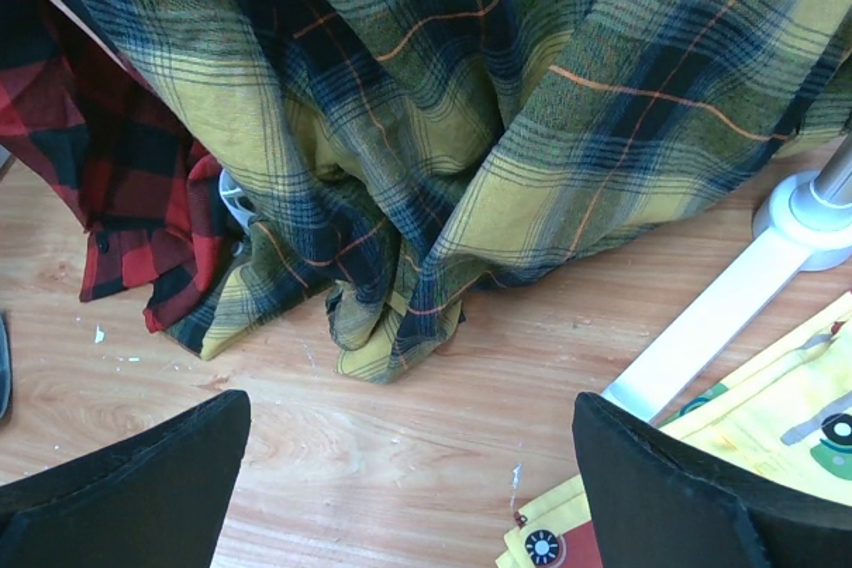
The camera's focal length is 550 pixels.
Q: The plaid shirt near x=78, y=120 remains still. In the picture, must the yellow cloth near x=766, y=419 travel down or up to get to it?
A: up
Q: Should a helper move the yellow cloth near x=766, y=419 left or right, as seen here, to put it in line with the gripper?
A: left
Q: Which lateral direction in the image, right or left, should the plaid shirt near x=78, y=120 be shifted to align with the gripper?
A: right
Q: Hey, if I nudge the gripper 10 centimeters forward, are the fingertips going to end up past the plaid shirt near x=78, y=120? Yes or no?
A: no
